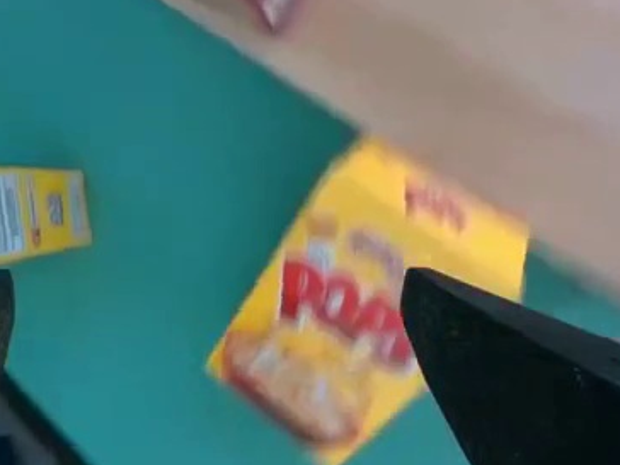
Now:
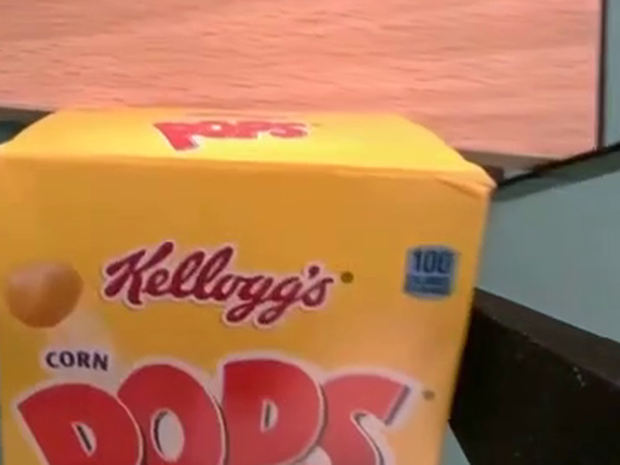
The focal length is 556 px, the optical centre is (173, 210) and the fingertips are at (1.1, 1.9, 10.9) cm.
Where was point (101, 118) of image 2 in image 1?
[387, 165]
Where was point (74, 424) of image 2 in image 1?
[302, 275]
